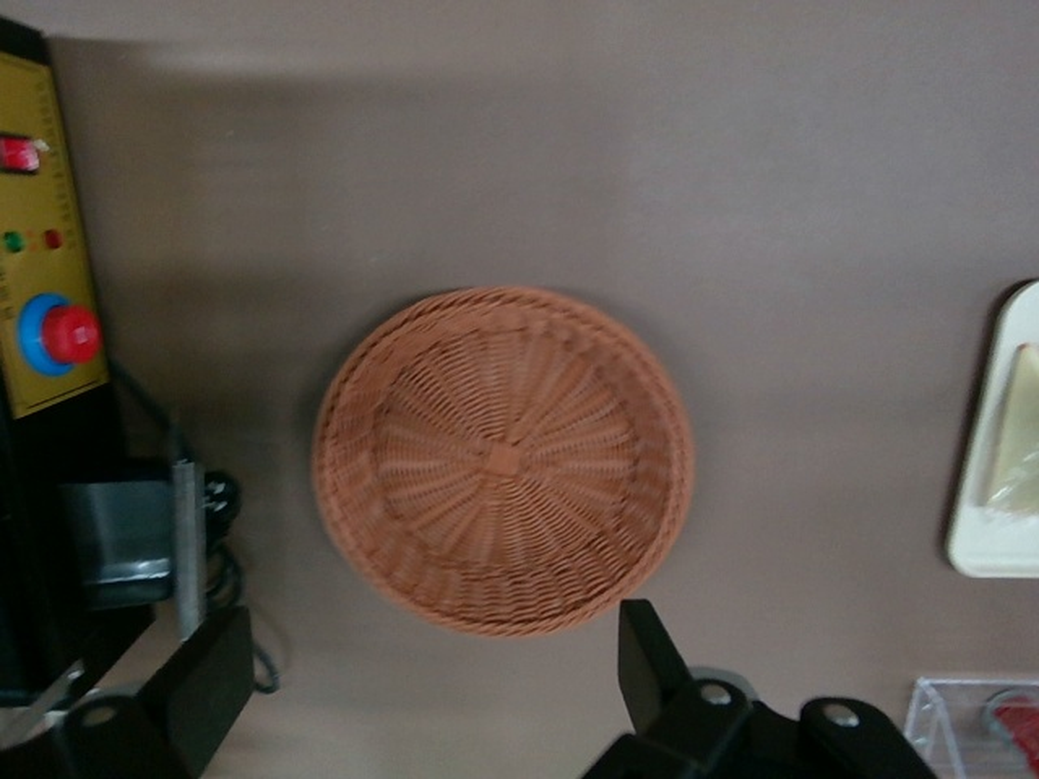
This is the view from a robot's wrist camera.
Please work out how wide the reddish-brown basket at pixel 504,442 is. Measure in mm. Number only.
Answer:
289
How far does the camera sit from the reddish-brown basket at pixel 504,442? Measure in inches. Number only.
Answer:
20.6
